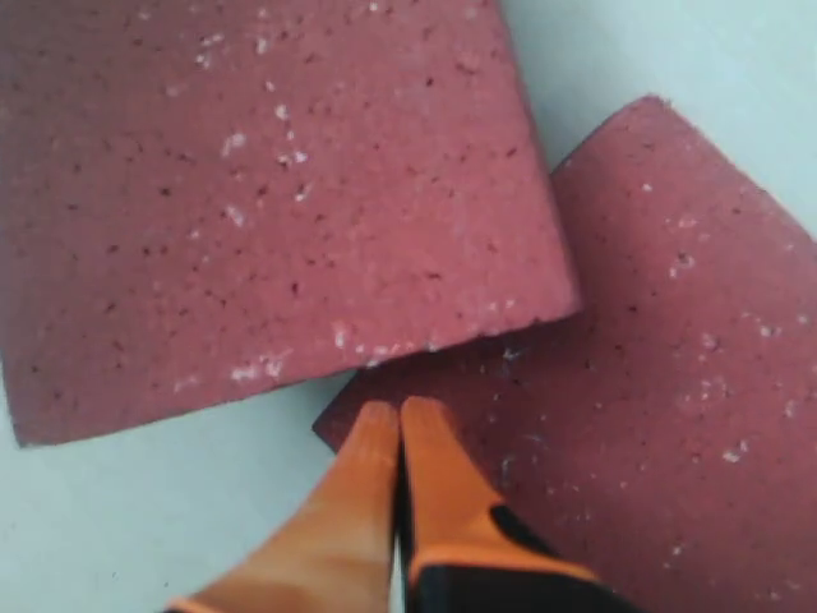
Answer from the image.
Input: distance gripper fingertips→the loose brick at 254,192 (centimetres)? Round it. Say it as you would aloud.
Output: six centimetres
